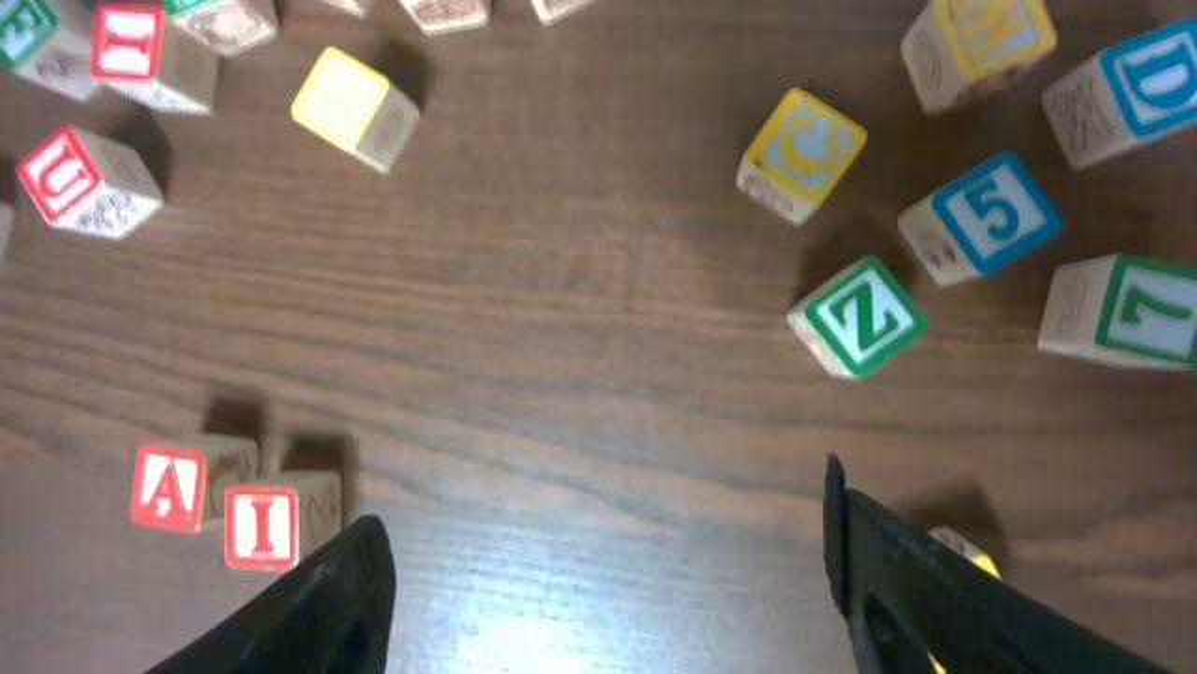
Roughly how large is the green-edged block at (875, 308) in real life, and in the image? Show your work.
Real size ≈ 2.9 cm
Opposite edges: (829, 345), (901, 288)
Apparent size = sqrt((901 - 829)^2 + (345 - 288)^2) = 92 px
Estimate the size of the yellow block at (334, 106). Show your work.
Real size ≈ 2.9 cm
Opposite edges: (318, 133), (360, 64)
Apparent size = sqrt((360 - 318)^2 + (133 - 64)^2) = 81 px
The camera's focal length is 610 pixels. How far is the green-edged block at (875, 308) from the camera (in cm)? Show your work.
Distance from the camera = focal length * real size / apparent size = 610 * 2.9 / 92 = 19.2 cm
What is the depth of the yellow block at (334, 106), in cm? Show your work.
Distance from the camera = focal length * real size / apparent size = 610 * 2.9 / 81 = 21.8 cm
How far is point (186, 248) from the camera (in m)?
0.263
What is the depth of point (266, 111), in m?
0.260
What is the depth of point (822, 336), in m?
0.197
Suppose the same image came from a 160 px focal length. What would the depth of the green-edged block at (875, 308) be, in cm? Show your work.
Distance from the camera = focal length * real size / apparent size = 160 * 2.9 / 92 = 5.0 cm
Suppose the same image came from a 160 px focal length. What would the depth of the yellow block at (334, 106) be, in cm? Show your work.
Distance from the camera = focal length * real size / apparent size = 160 * 2.9 / 81 = 5.7 cm
